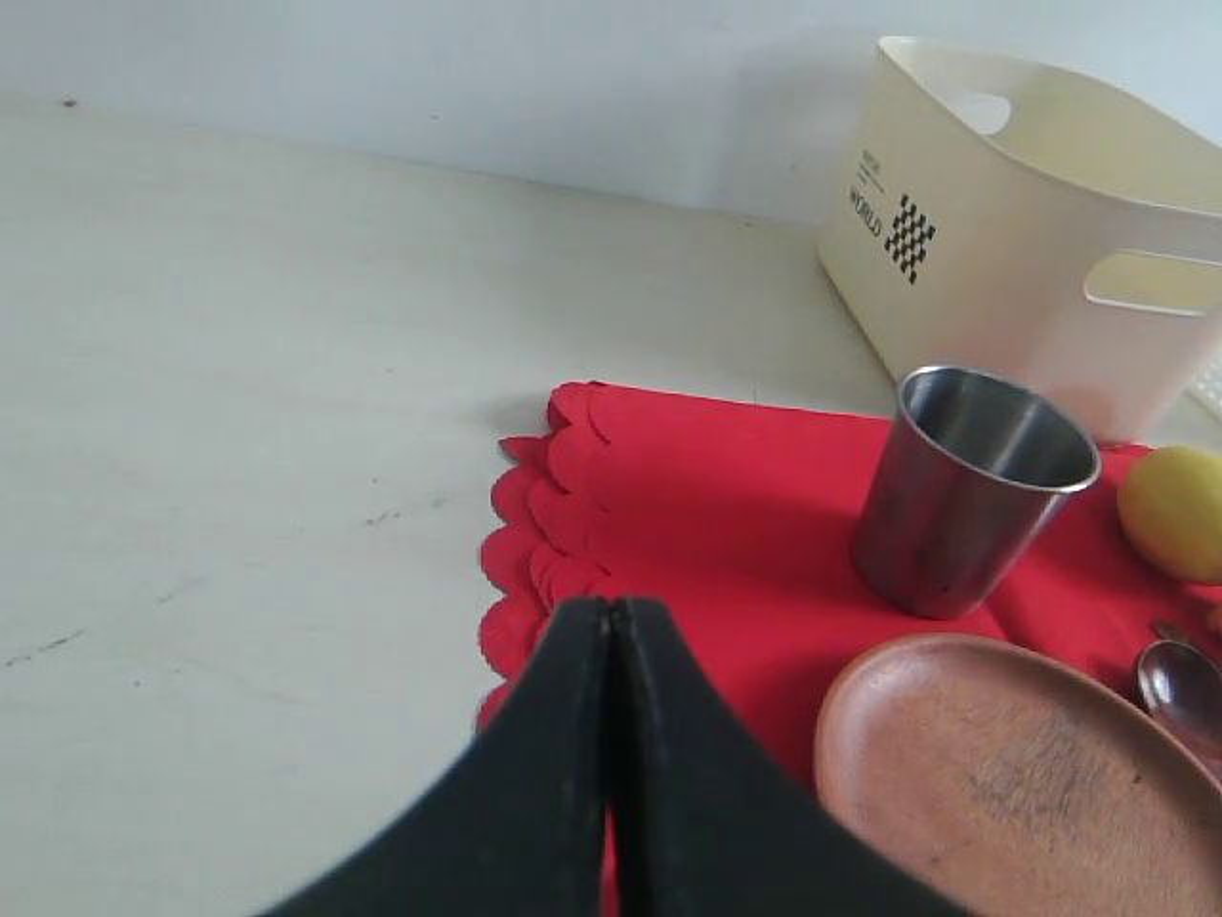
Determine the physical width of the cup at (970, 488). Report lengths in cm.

About 6.7 centimeters

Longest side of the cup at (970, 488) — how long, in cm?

About 9.7 centimeters

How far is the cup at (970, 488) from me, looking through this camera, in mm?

About 330 millimeters

